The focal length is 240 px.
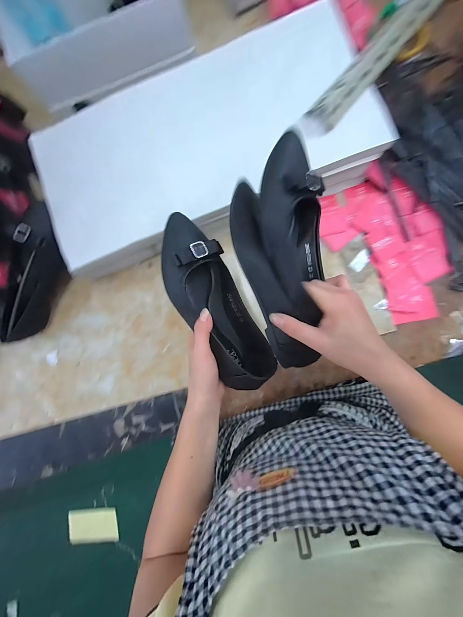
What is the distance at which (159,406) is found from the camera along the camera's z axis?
46.6cm

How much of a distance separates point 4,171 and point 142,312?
1.352 feet

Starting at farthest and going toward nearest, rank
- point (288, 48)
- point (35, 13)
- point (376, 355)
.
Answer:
point (35, 13) → point (288, 48) → point (376, 355)

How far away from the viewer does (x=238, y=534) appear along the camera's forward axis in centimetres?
19.4

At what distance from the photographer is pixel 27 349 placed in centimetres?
49.0

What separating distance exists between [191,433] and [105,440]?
268 millimetres

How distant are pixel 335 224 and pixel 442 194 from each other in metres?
0.17

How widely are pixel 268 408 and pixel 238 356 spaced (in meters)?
0.17

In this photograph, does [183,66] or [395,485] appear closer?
[395,485]

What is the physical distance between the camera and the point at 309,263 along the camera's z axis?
31.1 cm

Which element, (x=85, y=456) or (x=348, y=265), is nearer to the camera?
(x=348, y=265)

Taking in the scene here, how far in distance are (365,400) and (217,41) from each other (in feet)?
2.47

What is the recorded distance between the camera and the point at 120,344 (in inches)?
18.62

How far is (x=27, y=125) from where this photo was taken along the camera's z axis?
549 mm

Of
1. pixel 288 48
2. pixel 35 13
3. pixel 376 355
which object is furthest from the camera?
pixel 35 13

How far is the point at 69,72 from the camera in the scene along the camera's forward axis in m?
0.45

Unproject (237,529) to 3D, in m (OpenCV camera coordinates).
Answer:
(0.005, 0.183, 0.200)

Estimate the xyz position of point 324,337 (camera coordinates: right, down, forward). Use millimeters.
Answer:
(99, 31, 255)

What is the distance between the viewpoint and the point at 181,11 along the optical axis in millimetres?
428

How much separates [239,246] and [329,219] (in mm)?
242

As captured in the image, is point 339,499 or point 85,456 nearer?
point 339,499

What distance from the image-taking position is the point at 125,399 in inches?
18.01

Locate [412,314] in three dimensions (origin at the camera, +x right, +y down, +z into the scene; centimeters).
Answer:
(30.8, 1.0, 41.0)
